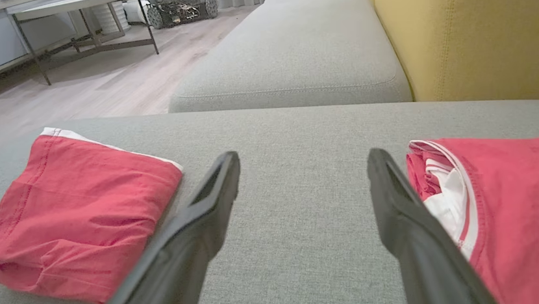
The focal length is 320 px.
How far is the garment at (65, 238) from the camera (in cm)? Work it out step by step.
Physical size ≈ 14.8 cm
Opposite edges: (38, 293), (112, 146)
Size in pixels = √((112 − 38)² + (293 − 146)²) = 165 px
Depth = focal length × physical size / size in pixels = 320 × 14.8 / 165 = 28.7 cm
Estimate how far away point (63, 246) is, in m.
0.25
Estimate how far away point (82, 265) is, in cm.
24.0
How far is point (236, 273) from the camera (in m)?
0.26
